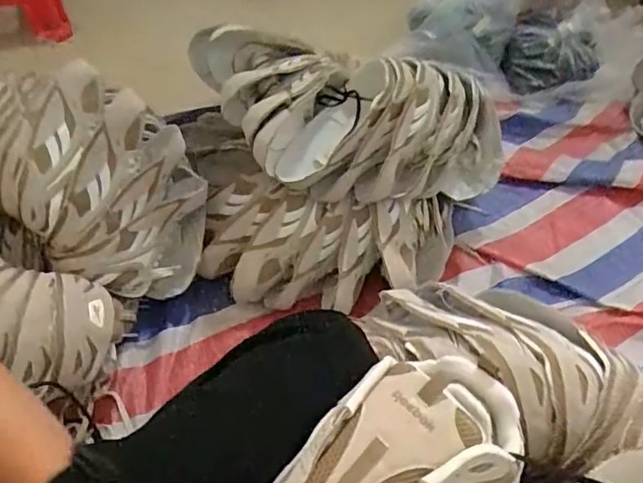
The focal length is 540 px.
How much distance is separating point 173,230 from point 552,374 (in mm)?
545

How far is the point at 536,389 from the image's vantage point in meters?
0.456

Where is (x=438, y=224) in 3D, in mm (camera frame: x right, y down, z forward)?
(193, -28, 889)

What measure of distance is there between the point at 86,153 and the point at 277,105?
268mm

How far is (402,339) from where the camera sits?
0.540 m

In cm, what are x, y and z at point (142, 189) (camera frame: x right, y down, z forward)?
(-24.3, -7.0, 72.9)

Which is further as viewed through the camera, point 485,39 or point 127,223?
point 485,39

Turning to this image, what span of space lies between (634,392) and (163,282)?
622mm

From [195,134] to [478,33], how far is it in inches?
28.97

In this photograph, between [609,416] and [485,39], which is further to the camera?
[485,39]

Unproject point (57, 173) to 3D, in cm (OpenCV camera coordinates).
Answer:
(-35.2, -9.1, 71.9)

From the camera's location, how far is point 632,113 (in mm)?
1163

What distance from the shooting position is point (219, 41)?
0.814 metres

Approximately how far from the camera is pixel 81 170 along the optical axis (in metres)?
0.717

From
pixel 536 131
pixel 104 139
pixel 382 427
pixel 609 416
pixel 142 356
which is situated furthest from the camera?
pixel 536 131

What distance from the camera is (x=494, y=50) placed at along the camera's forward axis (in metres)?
1.272

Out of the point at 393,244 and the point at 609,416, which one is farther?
the point at 393,244

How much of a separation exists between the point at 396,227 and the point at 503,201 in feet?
0.988

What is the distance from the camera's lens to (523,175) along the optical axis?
1.041 meters

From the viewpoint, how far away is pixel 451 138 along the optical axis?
0.836 meters

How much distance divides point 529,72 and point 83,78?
3.208ft

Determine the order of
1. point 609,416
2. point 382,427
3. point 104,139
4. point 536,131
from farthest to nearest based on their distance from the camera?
1. point 536,131
2. point 104,139
3. point 609,416
4. point 382,427

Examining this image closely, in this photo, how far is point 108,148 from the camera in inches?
28.63
